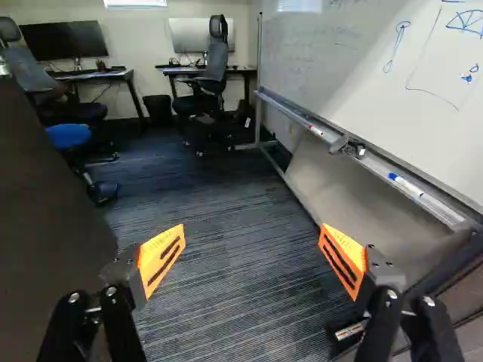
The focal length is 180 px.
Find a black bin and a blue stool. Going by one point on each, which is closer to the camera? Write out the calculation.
Black bin: at (158, 105), depth ≈ 262.0 cm
Blue stool: at (68, 137), depth ≈ 111.5 cm
Depths: 111.5 < 262.0
Closer to the camera: blue stool
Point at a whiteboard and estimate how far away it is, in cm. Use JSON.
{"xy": [389, 69], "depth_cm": 60.7}
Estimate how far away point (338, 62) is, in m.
0.816
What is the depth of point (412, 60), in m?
0.536
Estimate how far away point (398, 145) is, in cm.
62.7
